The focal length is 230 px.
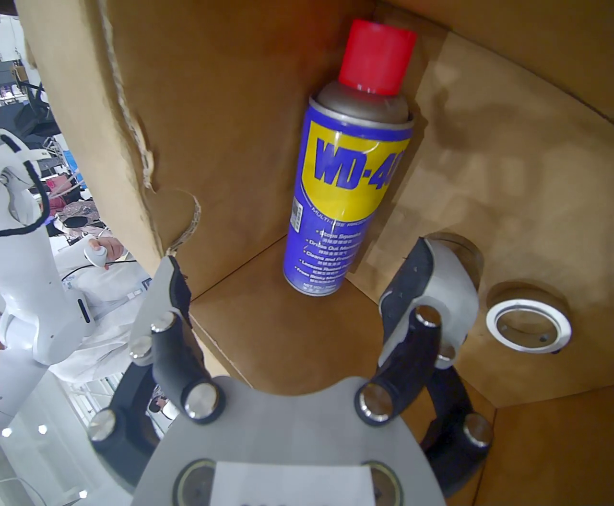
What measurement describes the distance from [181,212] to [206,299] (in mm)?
112

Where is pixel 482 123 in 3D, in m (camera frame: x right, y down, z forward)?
(0.106, -0.068, 0.120)

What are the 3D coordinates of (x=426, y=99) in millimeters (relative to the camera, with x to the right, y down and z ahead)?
(79, -89, 132)

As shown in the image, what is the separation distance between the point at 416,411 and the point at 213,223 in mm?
244

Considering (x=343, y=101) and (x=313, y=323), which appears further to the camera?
(x=313, y=323)

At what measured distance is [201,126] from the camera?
10.0 centimetres

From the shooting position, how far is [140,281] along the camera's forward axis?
796 mm

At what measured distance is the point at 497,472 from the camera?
0.499ft

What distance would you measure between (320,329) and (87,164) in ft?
0.73

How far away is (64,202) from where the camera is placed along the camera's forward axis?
300.4 centimetres

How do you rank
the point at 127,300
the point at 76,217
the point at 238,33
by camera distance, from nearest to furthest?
the point at 238,33 → the point at 127,300 → the point at 76,217

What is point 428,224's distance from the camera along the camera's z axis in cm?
17.0

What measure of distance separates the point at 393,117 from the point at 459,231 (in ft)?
0.33

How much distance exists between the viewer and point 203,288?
0.687ft

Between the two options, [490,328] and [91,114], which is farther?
[490,328]

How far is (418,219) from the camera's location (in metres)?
0.17

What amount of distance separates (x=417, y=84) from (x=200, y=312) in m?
0.24

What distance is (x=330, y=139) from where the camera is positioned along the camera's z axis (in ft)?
0.38

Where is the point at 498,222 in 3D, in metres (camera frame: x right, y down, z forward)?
(0.130, -0.015, 0.138)

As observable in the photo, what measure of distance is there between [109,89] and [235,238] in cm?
13.0

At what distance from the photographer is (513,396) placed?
7.40 inches

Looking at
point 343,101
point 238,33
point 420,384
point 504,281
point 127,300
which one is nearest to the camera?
point 420,384

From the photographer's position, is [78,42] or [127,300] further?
[127,300]
